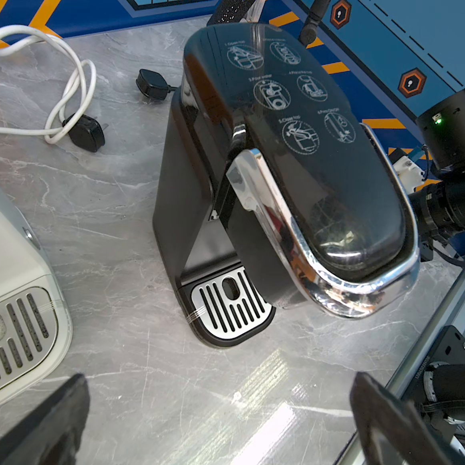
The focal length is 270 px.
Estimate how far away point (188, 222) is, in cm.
23.6
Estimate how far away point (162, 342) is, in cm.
30.9
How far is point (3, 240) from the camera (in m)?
0.220
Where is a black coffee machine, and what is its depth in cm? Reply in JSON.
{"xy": [285, 225], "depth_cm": 13.4}
